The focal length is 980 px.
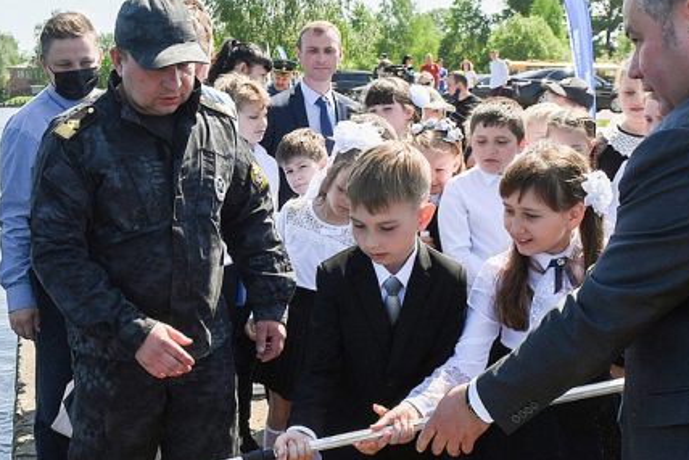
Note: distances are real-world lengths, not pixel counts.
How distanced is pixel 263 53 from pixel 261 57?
184 millimetres

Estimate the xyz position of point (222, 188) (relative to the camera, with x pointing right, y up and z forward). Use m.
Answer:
(-0.42, 0.14, 3.35)

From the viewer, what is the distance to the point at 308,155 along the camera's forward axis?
4.95m

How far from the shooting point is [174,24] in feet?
10.3

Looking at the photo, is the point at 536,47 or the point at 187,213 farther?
the point at 536,47

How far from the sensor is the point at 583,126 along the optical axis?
16.6 ft

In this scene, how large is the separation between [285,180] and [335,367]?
249 centimetres

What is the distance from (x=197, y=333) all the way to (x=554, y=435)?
1194 millimetres

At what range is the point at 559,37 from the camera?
230 feet

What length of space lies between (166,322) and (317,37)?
319 centimetres

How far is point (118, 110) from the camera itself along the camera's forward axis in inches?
125

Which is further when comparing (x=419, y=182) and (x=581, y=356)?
(x=419, y=182)

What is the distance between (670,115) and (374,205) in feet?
3.32

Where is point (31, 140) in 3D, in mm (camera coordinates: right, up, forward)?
(-1313, 378, 4028)

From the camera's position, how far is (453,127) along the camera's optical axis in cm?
526

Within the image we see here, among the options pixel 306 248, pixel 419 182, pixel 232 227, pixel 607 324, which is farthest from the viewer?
pixel 306 248

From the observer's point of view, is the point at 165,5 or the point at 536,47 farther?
the point at 536,47

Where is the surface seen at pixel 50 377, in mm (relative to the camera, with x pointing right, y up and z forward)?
(-1270, -635, 4101)

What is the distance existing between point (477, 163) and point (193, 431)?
7.04 feet

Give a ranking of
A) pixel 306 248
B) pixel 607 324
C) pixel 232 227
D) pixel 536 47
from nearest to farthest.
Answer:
pixel 607 324
pixel 232 227
pixel 306 248
pixel 536 47

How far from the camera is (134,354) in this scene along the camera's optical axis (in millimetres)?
2997

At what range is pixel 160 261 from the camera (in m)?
3.19

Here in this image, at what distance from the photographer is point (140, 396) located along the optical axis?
3.21 m
